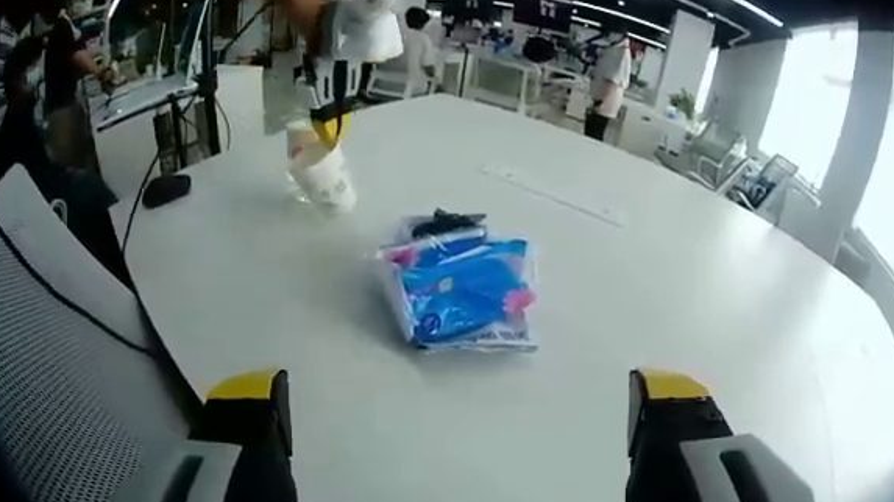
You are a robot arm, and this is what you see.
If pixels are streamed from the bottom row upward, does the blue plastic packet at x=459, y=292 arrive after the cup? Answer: No.
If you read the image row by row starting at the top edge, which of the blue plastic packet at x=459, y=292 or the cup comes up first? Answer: The cup.
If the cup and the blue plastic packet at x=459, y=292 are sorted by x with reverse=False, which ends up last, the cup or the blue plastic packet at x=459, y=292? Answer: The blue plastic packet.
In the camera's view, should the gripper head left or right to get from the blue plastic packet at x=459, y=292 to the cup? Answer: Left.
